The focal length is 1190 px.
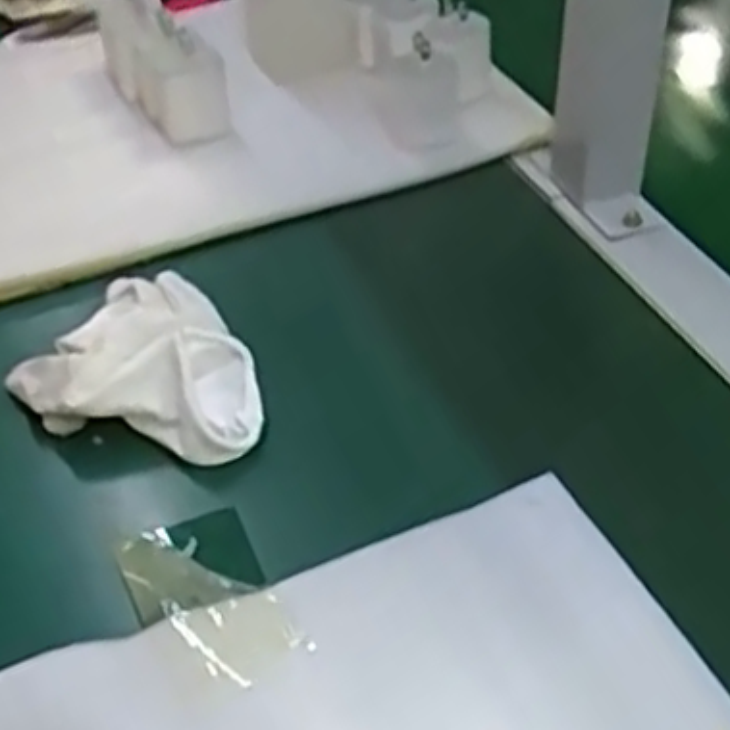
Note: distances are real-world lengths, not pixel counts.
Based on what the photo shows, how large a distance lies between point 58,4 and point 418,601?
59.8cm

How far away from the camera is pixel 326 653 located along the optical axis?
1.475 ft

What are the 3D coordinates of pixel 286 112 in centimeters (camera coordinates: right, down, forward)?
(-4.9, -15.8, 76.2)

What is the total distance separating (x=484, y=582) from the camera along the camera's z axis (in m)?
0.465

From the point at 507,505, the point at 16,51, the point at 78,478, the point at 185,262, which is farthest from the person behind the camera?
the point at 16,51

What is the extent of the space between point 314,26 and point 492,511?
16.45 inches

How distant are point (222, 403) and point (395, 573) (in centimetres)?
12.9

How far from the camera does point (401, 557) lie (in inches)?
19.09

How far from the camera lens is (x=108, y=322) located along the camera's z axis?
0.569 metres

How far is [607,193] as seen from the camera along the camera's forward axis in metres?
0.685

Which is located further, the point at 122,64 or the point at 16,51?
the point at 16,51

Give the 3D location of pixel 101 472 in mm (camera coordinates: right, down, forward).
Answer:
(-123, 51, 562)

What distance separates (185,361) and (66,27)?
41.6 cm

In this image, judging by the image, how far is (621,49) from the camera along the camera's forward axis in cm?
65.8

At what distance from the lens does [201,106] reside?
0.721 m

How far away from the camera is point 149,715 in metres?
0.435

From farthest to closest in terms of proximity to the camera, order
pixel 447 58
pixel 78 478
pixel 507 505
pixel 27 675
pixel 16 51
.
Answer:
1. pixel 16 51
2. pixel 447 58
3. pixel 78 478
4. pixel 507 505
5. pixel 27 675

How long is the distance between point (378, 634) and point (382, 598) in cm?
1.7

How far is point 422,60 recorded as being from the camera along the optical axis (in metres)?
0.710

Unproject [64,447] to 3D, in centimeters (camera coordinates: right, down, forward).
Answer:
(-14.0, 3.9, 56.0)

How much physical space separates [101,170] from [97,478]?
224 mm

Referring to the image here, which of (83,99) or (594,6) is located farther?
(83,99)

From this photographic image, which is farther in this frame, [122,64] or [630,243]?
[122,64]
